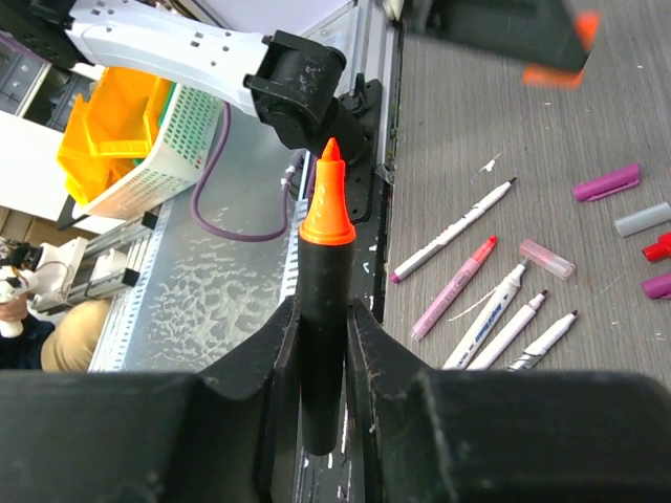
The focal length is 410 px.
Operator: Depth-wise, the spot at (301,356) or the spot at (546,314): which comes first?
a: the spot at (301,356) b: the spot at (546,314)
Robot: a
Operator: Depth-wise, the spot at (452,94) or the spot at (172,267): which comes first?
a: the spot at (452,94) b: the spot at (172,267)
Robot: a
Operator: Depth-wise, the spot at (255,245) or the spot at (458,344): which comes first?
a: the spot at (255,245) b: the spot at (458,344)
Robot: b
